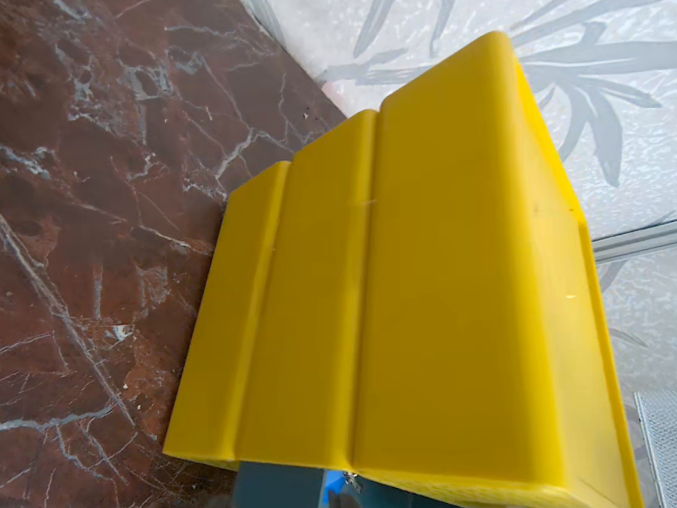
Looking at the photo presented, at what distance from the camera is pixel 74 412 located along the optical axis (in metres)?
0.207

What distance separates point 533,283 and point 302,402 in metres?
0.105

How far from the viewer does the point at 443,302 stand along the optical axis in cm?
16.6

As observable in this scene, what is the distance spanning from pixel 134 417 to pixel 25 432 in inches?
2.39

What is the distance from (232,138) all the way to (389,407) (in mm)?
293

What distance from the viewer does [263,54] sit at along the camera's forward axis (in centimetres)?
44.7

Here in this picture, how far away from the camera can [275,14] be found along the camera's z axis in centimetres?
48.9

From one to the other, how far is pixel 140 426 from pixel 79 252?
0.364ft

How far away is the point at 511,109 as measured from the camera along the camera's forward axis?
201mm

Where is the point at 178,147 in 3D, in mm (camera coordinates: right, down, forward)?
(-132, -81, 320)

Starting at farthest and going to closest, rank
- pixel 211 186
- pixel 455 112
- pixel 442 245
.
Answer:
pixel 211 186 → pixel 455 112 → pixel 442 245

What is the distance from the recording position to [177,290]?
0.930 feet

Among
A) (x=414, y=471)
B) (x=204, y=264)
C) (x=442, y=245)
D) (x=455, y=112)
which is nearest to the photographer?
(x=414, y=471)

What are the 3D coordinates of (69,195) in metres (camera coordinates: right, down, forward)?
(-0.171, -0.035, 0.238)

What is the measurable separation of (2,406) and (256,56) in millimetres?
383

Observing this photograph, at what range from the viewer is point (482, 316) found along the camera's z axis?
153mm

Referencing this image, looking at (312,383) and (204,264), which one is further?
(204,264)

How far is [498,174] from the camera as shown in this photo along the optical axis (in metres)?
0.183

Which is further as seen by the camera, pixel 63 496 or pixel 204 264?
pixel 204 264

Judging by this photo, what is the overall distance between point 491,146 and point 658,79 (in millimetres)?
530

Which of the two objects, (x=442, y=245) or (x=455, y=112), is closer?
(x=442, y=245)

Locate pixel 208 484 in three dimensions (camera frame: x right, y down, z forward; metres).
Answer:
(-0.092, 0.154, 0.264)

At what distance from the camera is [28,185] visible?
8.65 inches
